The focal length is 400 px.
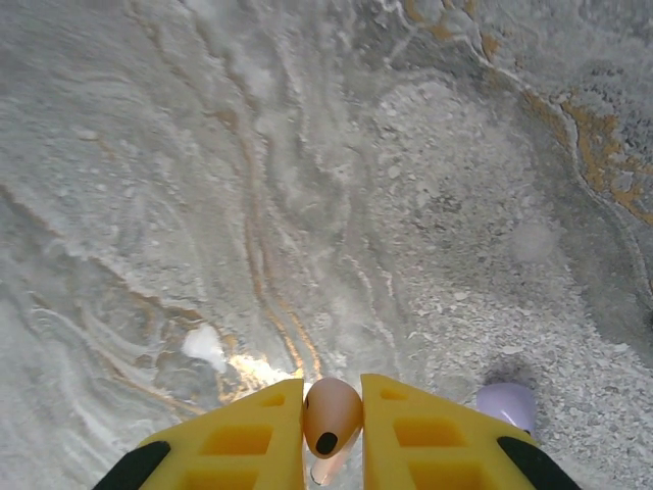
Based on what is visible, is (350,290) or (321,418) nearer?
(321,418)

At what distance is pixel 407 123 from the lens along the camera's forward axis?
128 millimetres

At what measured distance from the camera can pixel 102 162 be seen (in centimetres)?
17.0

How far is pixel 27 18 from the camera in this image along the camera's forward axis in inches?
6.87

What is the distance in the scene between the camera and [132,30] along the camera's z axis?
0.518 ft

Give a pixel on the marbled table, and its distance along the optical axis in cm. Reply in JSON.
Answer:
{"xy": [409, 204], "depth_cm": 13.1}

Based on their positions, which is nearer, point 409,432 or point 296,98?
point 409,432

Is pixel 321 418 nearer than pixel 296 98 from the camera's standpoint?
Yes

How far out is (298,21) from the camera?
13.6 cm

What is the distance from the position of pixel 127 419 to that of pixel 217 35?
6.67 inches

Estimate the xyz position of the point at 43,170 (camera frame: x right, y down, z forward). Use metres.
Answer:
(-0.131, -0.034, 0.181)

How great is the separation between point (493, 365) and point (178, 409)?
0.130 meters

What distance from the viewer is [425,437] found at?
0.072 metres

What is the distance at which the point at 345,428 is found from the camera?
8.1cm

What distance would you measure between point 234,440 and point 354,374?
0.077 m

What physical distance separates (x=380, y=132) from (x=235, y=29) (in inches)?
2.63

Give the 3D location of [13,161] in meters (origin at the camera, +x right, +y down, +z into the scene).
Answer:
(-0.149, -0.040, 0.187)

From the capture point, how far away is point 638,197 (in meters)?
0.111
